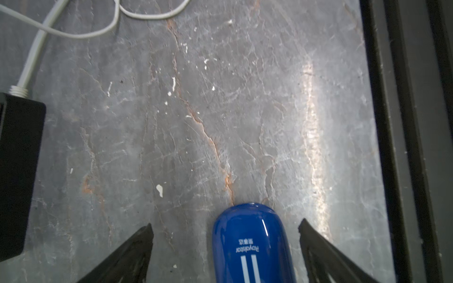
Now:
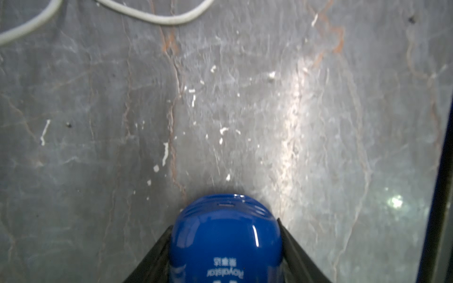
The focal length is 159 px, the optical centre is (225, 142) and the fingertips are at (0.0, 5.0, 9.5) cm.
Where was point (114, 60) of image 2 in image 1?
[142, 41]
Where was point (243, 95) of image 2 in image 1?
[214, 38]
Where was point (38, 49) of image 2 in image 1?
[106, 48]
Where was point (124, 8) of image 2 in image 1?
[146, 16]
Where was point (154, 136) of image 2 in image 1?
[166, 75]
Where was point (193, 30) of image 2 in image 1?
[182, 14]
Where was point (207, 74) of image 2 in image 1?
[192, 33]
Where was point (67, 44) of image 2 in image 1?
[119, 41]
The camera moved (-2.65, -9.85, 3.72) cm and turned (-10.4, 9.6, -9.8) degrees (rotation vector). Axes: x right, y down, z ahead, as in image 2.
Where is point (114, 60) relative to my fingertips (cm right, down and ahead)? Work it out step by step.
In image 1: (142, 41)
Lens distortion: small
Without the rotation = (142, 41) rotated by (10.4, -9.6, 9.8) degrees = (114, -41)
Disparity in y = -41 - 60 = -101 px
Pixels from centre = -41 - 142 = -183 px
Depth = (focal length * move down - pixels from centre * move ahead) / disparity = (159 * (-9.85) - (-183) * 3.72) / (-101) = (-1566.15 - (-680.76)) / (-101) = -885.39 / (-101) = 8.8 cm
Right of the camera ≈ -6.2 cm
Down from the camera ≈ -4.3 cm
Offset = (right, down, depth) - fingertips = (-6.2, -4.3, 8.8) - (0.0, 5.0, 9.5) = (-6.2, -9.3, -0.7) cm
Between the fingers? no
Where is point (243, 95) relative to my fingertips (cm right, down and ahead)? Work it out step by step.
In image 1: (214, 38)
Lens distortion: small
Without the rotation = (214, 38) rotated by (10.4, -9.6, 9.8) degrees = (207, -15)
Disparity in y = -15 - 95 = -110 px
Pixels from centre = -15 - 142 = -157 px
Depth = (focal length * move down - pixels from centre * move ahead) / disparity = (159 * (-9.85) - (-157) * 3.72) / (-110) = (-1566.15 - (-584.04)) / (-110) = -982.11 / (-110) = 8.9 cm
Right of the camera = (x - centre x) * depth / focal length = (243 - 225) * 8.9 / 159 = 1.0 cm
Down from the camera = (y - centre y) * depth / focal length = (95 - 142) * 8.9 / 159 = -2.6 cm
Offset = (right, down, depth) - fingertips = (1.0, -2.6, 8.9) - (0.0, 5.0, 9.5) = (1.0, -7.6, -0.6) cm
Between the fingers? no
